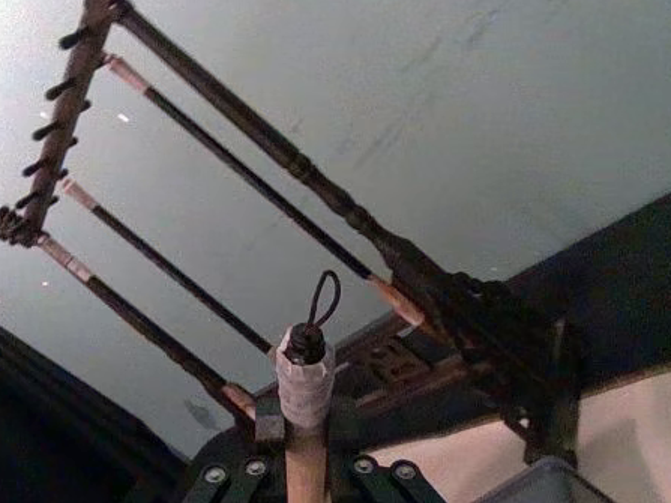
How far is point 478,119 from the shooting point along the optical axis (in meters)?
0.43

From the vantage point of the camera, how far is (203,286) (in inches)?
28.07

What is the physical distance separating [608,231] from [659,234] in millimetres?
51

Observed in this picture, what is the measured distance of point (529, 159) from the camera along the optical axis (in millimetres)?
441

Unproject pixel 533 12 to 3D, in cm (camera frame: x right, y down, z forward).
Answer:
(12.2, -14.8, 37.1)

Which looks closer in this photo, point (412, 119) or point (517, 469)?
point (517, 469)

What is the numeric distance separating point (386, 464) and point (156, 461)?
29.80 inches

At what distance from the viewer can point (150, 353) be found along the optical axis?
89.0cm

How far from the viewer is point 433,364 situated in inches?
14.72

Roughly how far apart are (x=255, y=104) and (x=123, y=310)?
0.667 ft

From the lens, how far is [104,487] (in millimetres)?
1035

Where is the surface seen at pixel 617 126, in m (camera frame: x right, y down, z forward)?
(0.183, -0.082, 0.401)

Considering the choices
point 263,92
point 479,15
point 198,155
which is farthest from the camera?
point 198,155

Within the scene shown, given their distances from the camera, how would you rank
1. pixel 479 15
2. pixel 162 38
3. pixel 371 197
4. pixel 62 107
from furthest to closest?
pixel 371 197
pixel 479 15
pixel 62 107
pixel 162 38

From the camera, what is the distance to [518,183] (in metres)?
0.46

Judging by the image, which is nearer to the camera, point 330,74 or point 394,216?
point 330,74

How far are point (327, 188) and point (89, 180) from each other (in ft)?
1.47

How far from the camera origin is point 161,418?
41.06 inches

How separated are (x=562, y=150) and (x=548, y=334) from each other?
0.14 metres

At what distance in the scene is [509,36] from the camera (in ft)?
1.26

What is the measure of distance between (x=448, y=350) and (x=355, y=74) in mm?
215

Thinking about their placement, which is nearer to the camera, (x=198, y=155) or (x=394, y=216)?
(x=394, y=216)

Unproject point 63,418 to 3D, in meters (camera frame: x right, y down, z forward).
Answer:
(-0.493, 0.304, 1.040)
